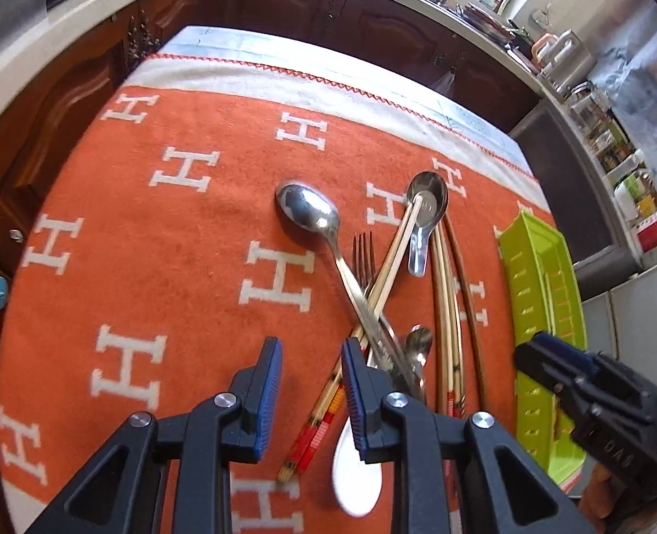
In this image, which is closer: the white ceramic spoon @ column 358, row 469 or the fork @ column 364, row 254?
The white ceramic spoon
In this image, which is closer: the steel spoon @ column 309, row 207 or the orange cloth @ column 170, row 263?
The orange cloth
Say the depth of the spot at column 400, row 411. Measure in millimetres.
73 mm
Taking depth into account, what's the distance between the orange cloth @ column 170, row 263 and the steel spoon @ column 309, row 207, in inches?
4.1 in
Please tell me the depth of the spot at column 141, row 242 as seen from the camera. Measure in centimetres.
16.2 cm
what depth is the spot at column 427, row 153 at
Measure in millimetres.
307 mm
